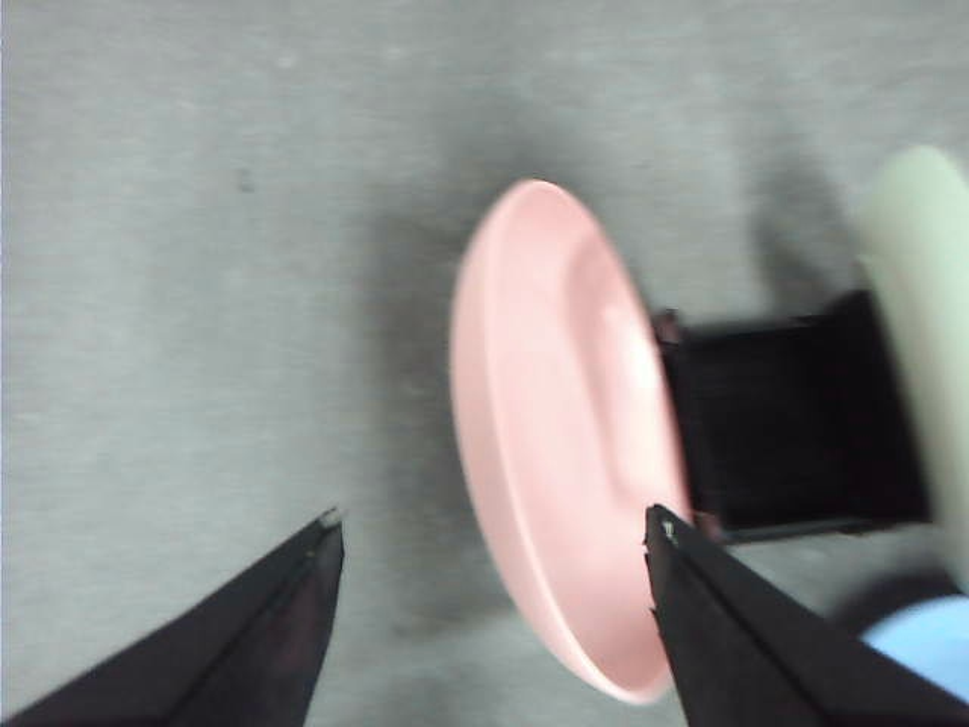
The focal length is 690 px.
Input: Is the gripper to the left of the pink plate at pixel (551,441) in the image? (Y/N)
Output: Y
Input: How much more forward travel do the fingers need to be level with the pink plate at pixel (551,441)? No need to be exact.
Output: Projected onto the approach axis, the distance from the fingertips to the pink plate at pixel (551,441) comes to 0.17 meters.
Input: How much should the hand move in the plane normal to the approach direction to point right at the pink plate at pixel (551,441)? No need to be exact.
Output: The sideways and vertical offset from the gripper's axis to the pink plate at pixel (551,441) is 0.02 meters right and 0.07 meters down.
